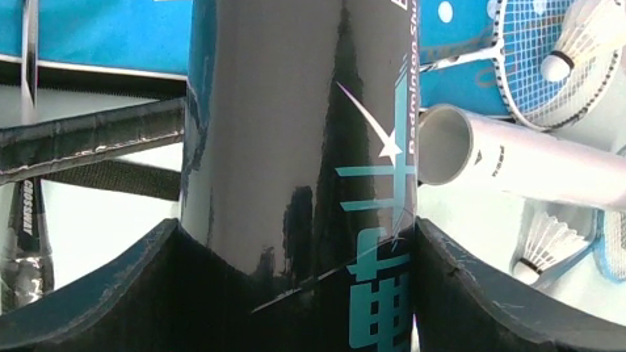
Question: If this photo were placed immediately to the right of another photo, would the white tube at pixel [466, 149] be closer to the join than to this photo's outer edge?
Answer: no

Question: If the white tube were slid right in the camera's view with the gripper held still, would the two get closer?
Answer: no

